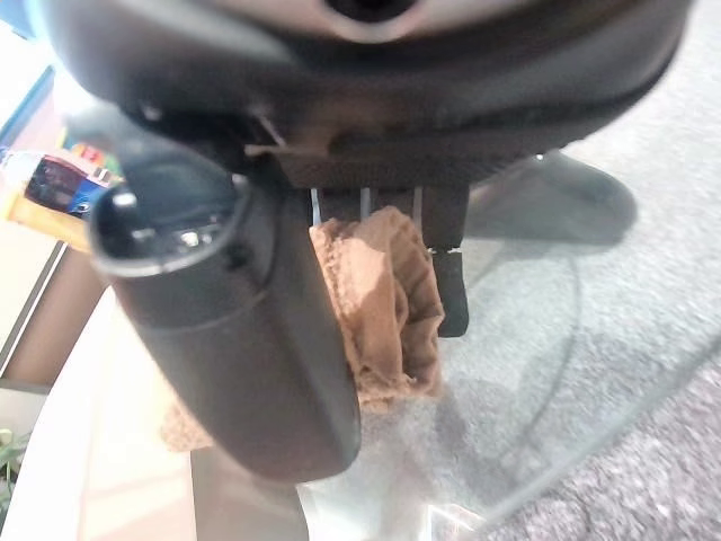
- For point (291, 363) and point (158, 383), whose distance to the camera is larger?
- Point (158, 383)
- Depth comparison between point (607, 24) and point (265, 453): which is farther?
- Point (265, 453)
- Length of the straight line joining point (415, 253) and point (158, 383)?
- ~11.2 centimeters
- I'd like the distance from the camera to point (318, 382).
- ~7.0 centimeters
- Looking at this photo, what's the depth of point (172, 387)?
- ~6.8 centimeters
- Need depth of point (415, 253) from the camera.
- ~10.3 centimeters
